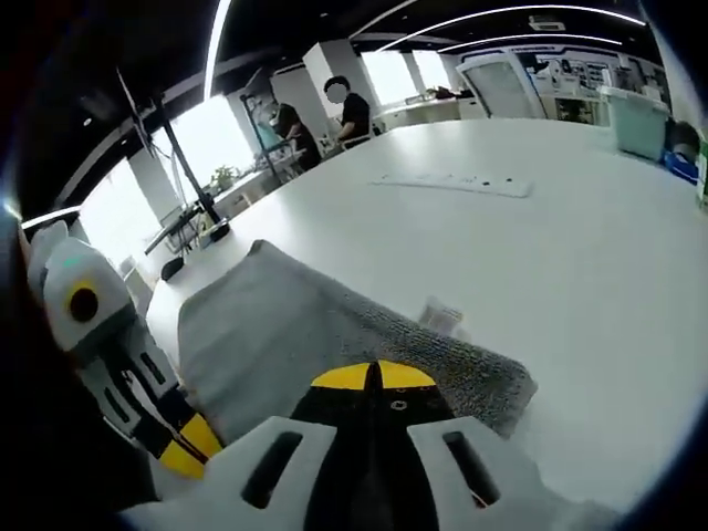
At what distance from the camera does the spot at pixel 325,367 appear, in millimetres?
129 mm, roughly.

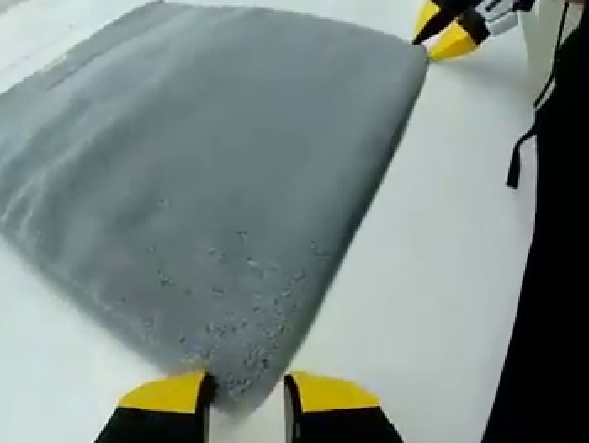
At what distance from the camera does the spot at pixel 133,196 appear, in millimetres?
173 mm, roughly.

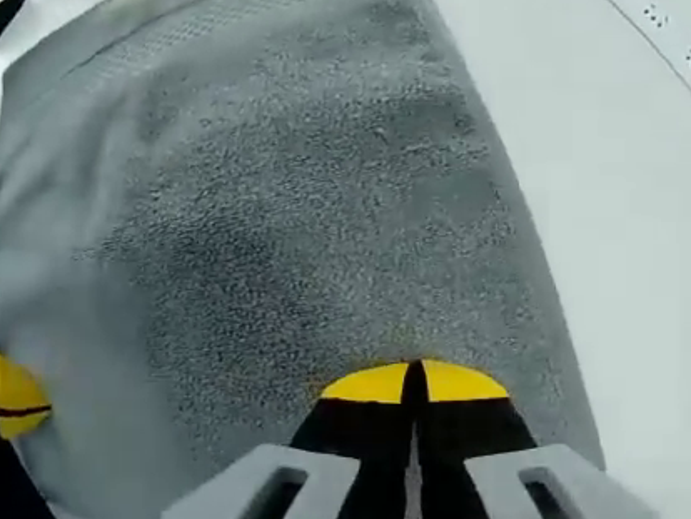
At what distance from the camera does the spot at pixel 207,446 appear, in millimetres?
126 mm, roughly.

